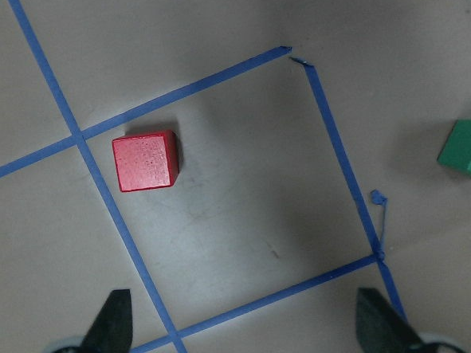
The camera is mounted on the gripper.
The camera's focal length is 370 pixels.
Tell me which way, left or right, the TCP should go for the red block.
Answer:
Left
Still short of the red block after the jaws advance 10 inches straight ahead?
Answer:
No
Camera frame question: should the TCP go up or down to point at the red block?
Answer:
Up
